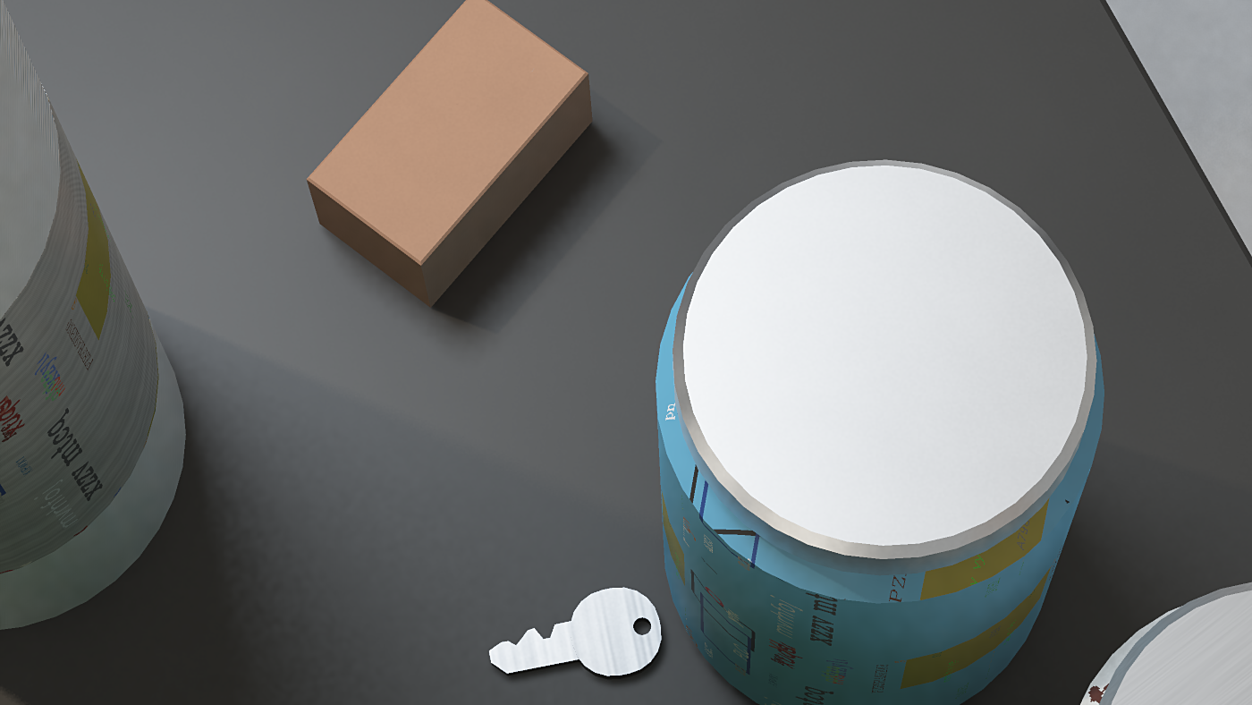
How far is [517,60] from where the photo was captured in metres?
0.76

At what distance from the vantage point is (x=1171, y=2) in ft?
5.25

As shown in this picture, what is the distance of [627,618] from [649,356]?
63 mm

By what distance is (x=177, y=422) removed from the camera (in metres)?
0.75

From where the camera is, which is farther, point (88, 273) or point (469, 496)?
point (469, 496)

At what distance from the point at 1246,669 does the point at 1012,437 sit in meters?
0.06

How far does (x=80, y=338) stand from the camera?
0.65 m

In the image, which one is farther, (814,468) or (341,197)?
(341,197)

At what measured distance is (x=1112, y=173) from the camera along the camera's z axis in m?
0.77

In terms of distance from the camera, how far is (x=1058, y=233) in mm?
770

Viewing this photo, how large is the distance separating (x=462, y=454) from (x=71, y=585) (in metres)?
0.09

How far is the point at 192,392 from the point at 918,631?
7.79 inches

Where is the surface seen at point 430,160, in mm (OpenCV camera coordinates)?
(-44, -43, 749)

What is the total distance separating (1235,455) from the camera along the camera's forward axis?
0.75m

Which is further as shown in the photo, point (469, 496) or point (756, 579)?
point (469, 496)

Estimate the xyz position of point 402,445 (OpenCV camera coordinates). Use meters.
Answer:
(-0.051, 0.021, 0.756)

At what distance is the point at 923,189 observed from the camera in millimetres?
632
